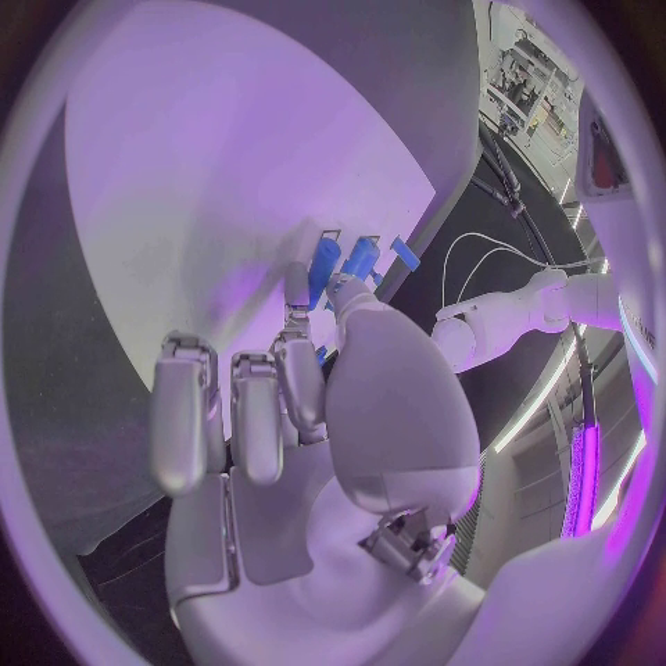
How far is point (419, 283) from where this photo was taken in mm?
721

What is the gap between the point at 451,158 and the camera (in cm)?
21.3

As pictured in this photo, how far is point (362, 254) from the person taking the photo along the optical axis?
0.138 m

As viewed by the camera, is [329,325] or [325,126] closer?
[325,126]

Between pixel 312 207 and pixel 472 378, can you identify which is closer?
pixel 312 207

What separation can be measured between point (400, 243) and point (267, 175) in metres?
0.209

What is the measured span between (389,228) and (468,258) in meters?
0.607

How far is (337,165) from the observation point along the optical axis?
9.3cm

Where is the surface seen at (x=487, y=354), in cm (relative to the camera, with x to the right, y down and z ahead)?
(30.9, 3.3, 28.0)

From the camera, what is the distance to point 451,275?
0.635m

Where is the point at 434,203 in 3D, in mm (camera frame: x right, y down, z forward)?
(217, -207, 304)

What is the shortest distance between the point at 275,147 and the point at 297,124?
0.013 metres

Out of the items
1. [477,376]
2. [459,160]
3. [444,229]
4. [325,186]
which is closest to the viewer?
[325,186]

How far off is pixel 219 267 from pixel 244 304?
3.5 cm

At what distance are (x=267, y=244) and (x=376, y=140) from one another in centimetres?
9.2

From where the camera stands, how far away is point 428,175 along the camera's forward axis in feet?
0.632

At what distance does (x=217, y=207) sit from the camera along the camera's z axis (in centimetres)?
6.2

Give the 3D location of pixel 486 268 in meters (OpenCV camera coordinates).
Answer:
(0.609, -0.197, 0.543)

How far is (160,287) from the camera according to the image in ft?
0.203

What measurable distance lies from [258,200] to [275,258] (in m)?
0.037

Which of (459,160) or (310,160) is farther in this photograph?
(459,160)

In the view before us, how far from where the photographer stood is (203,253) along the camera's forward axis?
7.0 centimetres

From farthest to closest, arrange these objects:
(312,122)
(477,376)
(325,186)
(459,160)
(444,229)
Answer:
(477,376)
(444,229)
(459,160)
(325,186)
(312,122)
